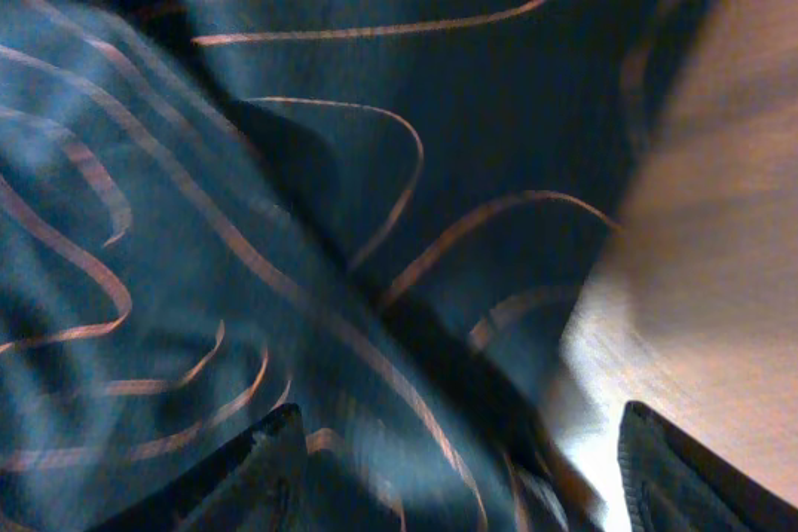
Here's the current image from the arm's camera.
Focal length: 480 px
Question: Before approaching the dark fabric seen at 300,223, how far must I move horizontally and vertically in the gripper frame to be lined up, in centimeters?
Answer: 4.0 cm left and 3.1 cm up.

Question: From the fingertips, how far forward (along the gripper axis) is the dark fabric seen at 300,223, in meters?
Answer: 0.041 m.

